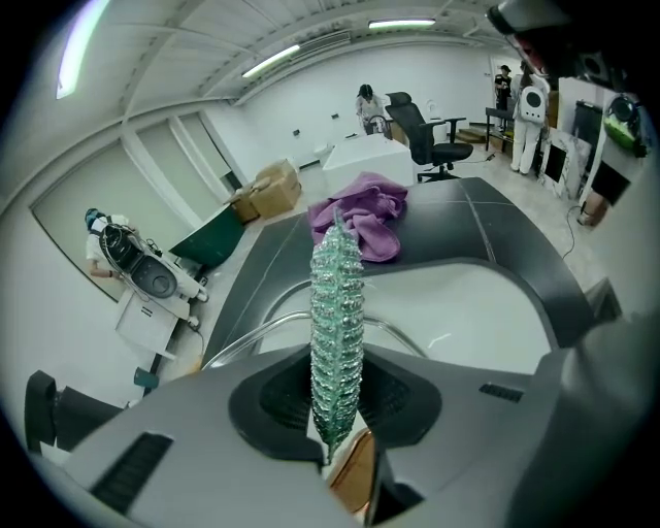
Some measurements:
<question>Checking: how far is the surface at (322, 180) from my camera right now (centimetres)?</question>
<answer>Its depth is about 291.6 centimetres.</answer>
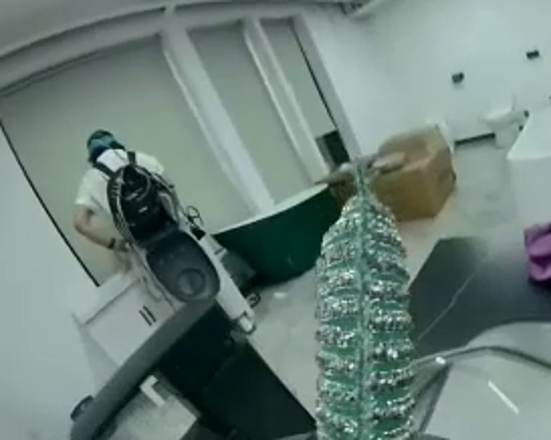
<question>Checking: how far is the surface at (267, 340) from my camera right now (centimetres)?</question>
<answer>Its depth is about 196.3 centimetres.</answer>
